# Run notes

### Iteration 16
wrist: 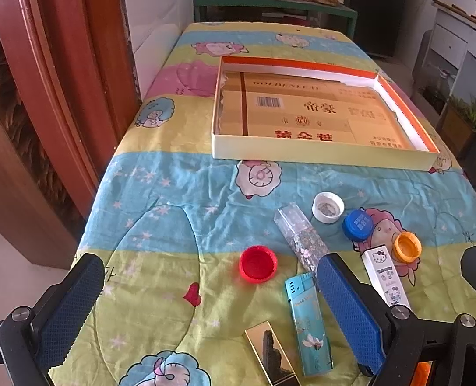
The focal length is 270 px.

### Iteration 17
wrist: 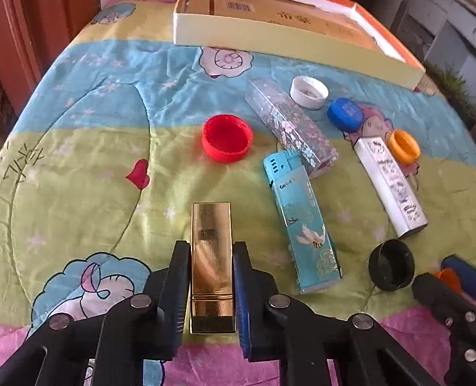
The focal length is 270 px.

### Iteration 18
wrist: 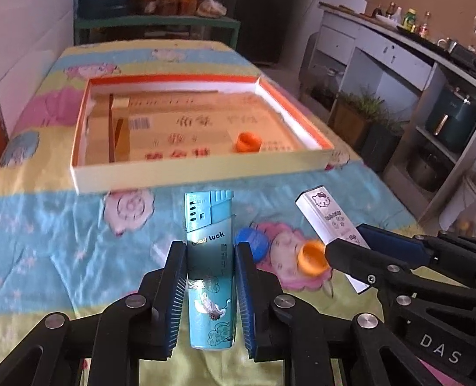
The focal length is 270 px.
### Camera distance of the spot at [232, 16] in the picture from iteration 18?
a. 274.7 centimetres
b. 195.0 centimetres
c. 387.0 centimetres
b.

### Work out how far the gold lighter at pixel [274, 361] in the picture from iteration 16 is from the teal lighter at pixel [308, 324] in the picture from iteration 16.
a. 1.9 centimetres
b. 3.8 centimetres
b.


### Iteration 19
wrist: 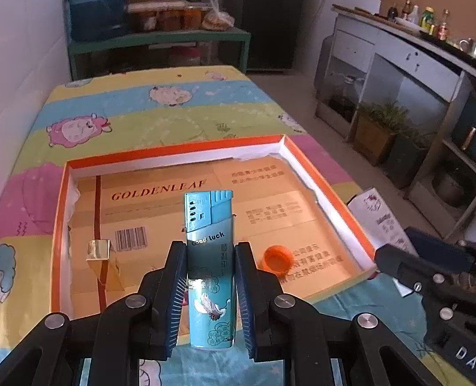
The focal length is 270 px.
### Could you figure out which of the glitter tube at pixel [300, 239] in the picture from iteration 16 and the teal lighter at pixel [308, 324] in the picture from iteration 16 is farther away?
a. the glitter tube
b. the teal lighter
a.

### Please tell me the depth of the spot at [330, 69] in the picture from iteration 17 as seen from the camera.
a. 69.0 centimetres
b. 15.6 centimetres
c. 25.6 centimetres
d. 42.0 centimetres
c.


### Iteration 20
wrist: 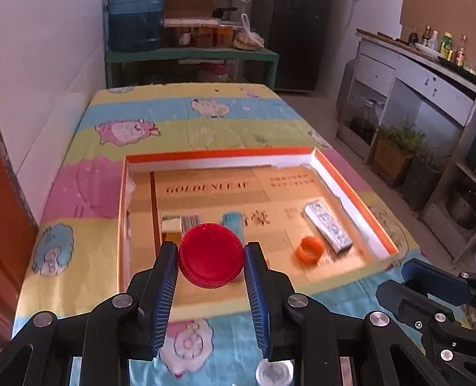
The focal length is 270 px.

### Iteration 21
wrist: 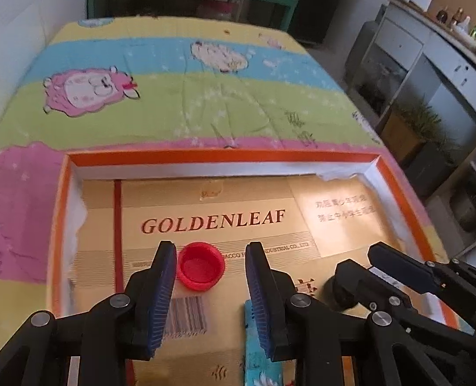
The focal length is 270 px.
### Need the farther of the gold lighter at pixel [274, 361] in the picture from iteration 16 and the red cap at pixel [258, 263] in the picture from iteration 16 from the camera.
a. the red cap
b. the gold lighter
a.

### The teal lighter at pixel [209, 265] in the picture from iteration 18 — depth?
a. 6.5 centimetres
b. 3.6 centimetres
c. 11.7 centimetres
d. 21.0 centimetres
c.

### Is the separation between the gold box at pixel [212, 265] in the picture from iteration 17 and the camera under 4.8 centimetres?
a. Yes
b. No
b.

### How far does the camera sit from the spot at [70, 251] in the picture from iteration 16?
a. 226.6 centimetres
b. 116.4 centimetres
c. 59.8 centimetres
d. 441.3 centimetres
c.

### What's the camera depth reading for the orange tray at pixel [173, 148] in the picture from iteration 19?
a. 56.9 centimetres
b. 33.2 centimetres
b.

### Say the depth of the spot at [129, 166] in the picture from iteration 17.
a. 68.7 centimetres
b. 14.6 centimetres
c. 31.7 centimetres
b.

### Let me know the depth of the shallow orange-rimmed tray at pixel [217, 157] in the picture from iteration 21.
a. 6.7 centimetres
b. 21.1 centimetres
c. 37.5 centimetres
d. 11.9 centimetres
b.

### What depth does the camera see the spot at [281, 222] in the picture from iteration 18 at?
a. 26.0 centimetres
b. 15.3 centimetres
a.

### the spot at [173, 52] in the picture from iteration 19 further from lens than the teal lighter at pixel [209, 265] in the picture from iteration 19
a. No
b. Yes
b.

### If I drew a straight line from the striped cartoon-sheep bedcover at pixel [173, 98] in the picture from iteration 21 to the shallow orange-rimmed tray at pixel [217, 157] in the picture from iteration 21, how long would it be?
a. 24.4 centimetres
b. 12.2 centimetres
b.

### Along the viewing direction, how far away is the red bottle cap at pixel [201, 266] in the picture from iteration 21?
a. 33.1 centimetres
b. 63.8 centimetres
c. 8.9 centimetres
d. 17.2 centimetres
d.

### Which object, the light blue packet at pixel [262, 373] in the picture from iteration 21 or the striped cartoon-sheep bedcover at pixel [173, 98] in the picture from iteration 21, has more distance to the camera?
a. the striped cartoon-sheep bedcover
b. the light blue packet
a.

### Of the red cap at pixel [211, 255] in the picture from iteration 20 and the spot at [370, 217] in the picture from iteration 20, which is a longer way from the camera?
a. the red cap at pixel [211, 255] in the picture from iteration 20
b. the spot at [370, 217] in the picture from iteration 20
b.

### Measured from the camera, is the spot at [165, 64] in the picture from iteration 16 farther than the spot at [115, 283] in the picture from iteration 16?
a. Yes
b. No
a.

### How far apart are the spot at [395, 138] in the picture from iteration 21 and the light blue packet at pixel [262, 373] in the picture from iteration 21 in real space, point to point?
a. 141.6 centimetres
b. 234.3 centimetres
a.

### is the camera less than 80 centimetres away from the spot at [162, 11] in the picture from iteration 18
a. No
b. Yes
a.

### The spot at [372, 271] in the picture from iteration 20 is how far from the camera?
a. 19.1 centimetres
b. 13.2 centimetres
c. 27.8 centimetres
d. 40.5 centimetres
c.

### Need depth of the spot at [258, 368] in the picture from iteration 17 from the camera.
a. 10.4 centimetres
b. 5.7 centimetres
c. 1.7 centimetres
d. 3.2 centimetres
a.

